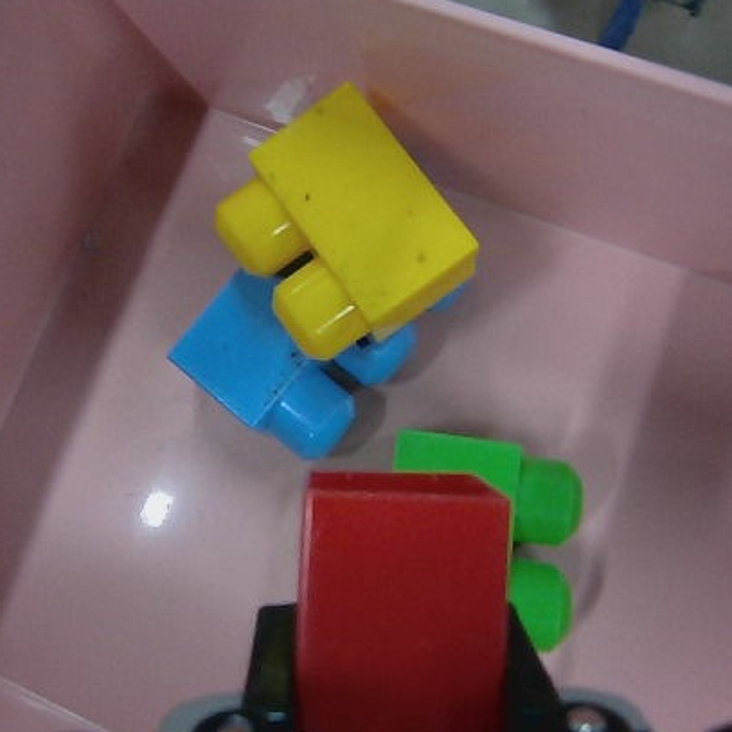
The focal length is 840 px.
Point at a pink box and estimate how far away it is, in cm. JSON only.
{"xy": [18, 542], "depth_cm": 29.9}
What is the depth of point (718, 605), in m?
0.265
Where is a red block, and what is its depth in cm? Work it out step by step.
Position in the image: (401, 615)
Opposite edges: (299, 607), (505, 614)
Apparent size = sqrt((505 - 299)**2 + (614 - 607)**2) = 206 px
Physical size ~ 3.2 cm
Distance = focal length * physical size / apparent size = 840 * 3.2 / 206 = 13.0 cm
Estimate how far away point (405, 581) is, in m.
0.131
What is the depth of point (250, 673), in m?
0.132
